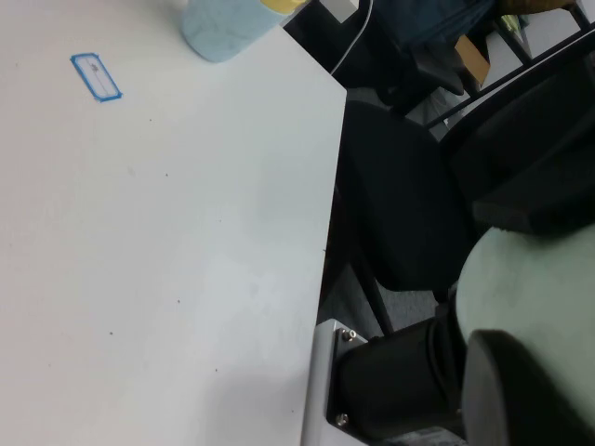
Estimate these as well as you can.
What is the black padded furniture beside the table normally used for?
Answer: Sitting on
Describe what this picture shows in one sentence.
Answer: A tilted view of a white tabletop with a small blue-outlined rectangle and a light blue container with something yellow on it, with black chairs beyond the table and parts of a gripper at the lower right.
How long is the blue-outlined label @ [96, 75] physically (centimetres)? Just the number.
Answer: 4.0
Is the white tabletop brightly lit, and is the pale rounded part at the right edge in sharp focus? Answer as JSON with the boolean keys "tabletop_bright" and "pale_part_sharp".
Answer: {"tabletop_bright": true, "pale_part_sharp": false}
